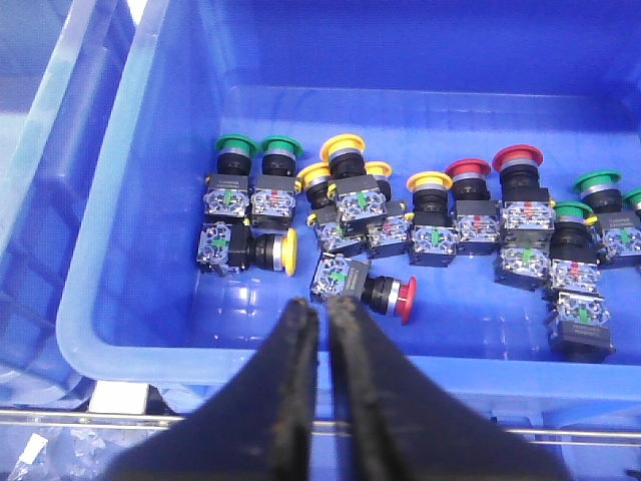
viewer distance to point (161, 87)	30.6cm
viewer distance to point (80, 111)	29.8cm
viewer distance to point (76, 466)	32.6cm
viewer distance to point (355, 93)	48.5cm
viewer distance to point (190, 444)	5.7cm
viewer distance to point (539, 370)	21.6cm
